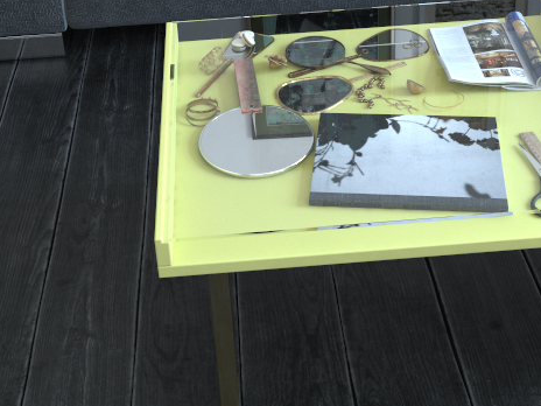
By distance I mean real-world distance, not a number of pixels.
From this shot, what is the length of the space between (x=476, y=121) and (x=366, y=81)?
1352 millimetres

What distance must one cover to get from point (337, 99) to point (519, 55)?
217cm

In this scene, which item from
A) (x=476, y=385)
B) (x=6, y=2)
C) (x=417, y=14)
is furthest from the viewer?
(x=417, y=14)

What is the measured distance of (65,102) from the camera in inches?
94.1

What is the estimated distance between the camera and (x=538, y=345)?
1746 mm

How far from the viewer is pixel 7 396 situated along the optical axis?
1.72m

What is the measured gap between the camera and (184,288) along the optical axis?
1886 mm

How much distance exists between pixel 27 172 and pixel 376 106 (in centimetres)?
996

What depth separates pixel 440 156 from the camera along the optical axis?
456 inches

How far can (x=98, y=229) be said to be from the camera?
6.65ft

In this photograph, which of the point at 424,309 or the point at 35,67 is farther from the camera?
the point at 35,67

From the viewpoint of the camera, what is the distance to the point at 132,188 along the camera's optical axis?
212 centimetres

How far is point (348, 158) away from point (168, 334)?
9993 millimetres

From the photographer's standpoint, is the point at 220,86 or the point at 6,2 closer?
the point at 6,2

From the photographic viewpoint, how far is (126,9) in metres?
2.47

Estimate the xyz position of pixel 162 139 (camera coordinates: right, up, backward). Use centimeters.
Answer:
(-16, 9, -155)

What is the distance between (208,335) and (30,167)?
0.64 meters

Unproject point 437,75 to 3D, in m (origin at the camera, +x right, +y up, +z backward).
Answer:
(1.95, 1.47, -11.96)

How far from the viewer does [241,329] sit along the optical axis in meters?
1.80

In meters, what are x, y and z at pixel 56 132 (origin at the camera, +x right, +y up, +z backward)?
(-0.48, 0.15, -2.29)

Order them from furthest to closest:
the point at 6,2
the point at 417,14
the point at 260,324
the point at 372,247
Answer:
1. the point at 417,14
2. the point at 6,2
3. the point at 260,324
4. the point at 372,247

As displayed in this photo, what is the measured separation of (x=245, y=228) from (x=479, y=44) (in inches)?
137

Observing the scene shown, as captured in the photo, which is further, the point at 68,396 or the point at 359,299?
the point at 359,299
